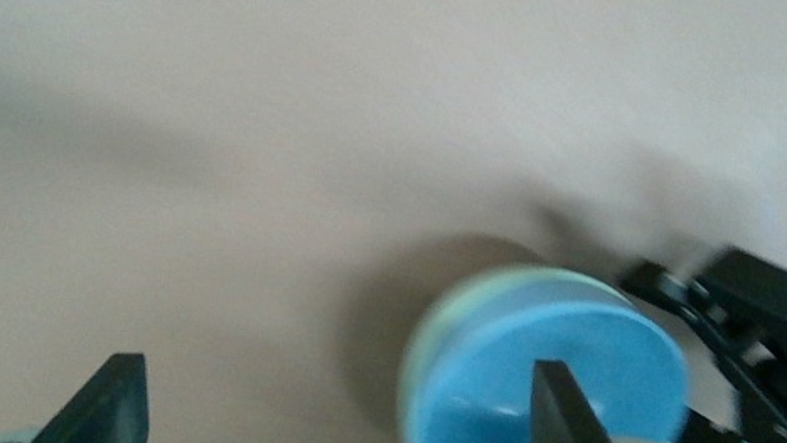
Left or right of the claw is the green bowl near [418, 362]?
right

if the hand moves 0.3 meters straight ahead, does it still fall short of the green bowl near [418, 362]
nope

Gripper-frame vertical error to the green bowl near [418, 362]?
0.045 meters down

